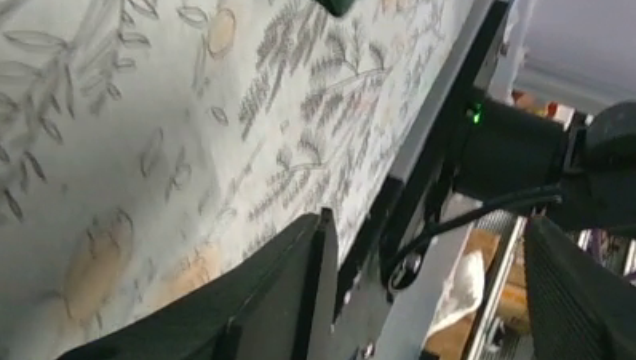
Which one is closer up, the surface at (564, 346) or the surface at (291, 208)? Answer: surface at (564, 346)
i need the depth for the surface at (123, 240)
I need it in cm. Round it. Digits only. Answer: 13
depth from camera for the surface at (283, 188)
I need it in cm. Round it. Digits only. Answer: 19
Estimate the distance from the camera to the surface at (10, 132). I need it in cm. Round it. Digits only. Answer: 9
